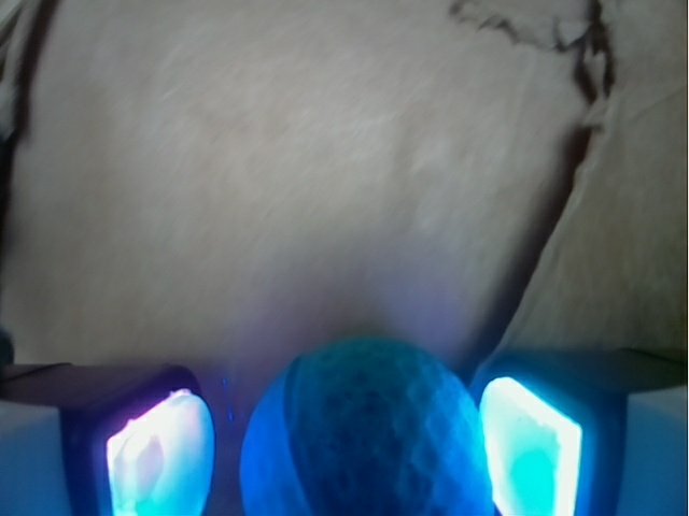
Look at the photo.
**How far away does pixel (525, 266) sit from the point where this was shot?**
In camera coordinates, pixel (525, 266) has a depth of 7.1 cm.

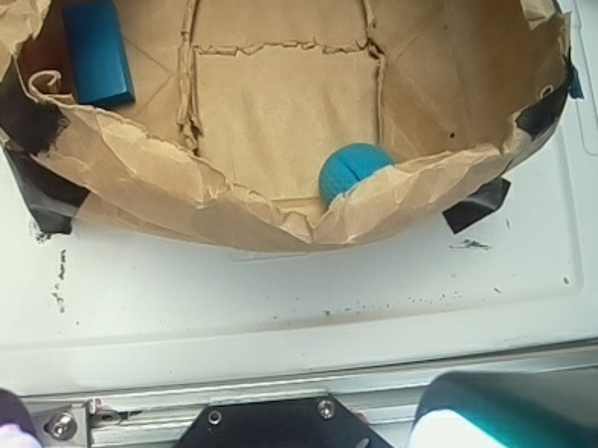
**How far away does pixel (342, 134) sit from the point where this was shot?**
In camera coordinates, pixel (342, 134) has a depth of 30.0 cm.

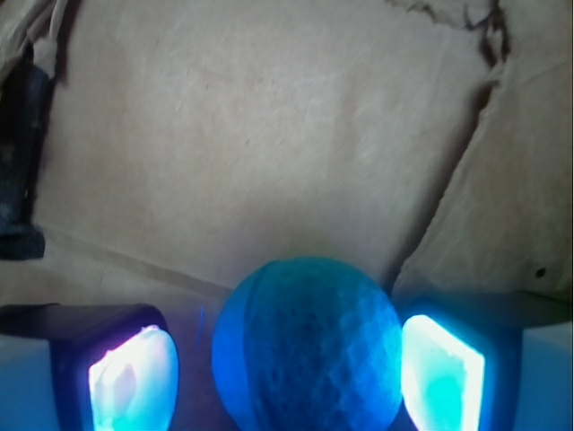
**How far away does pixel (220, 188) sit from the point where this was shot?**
In camera coordinates, pixel (220, 188) has a depth of 7.8 cm.

